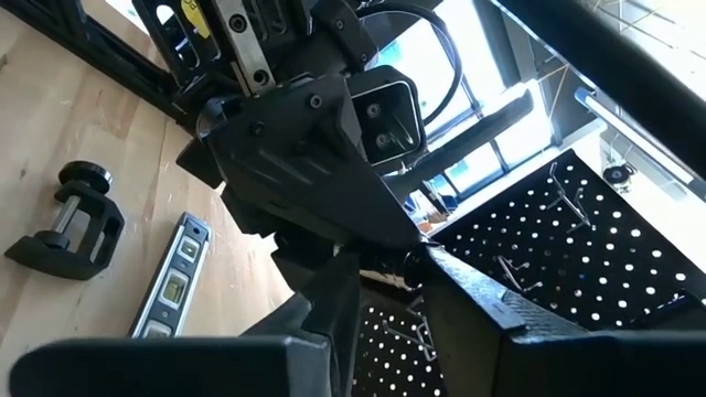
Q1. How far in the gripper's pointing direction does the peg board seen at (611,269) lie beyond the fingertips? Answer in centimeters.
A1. 19.3 cm

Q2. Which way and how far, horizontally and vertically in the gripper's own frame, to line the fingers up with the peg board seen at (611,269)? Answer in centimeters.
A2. right 22.6 cm; down 12.3 cm

